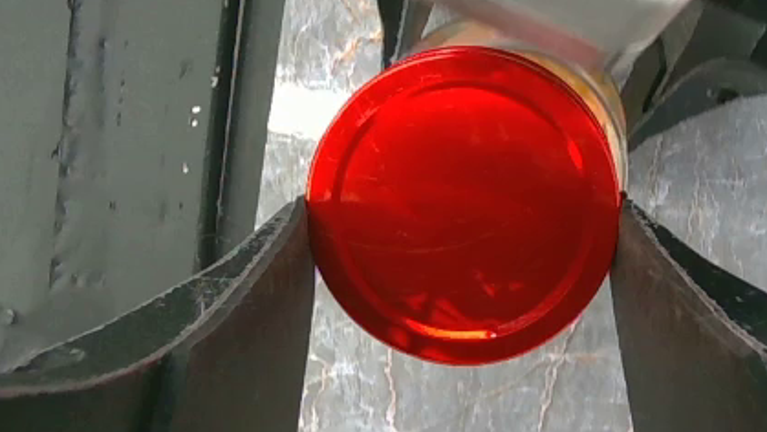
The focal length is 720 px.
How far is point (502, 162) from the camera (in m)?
0.138
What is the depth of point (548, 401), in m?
0.314
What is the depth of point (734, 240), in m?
0.300
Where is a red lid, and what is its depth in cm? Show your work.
Pixel: (465, 200)
Edge pixels: (464, 48), (464, 363)
Size in pixels = 363 - 48 = 315 px
Actual size ≈ 6.3 cm
Distance from the camera = focal length * actual size / size in pixels = 720 * 6.3 / 315 = 14.4 cm
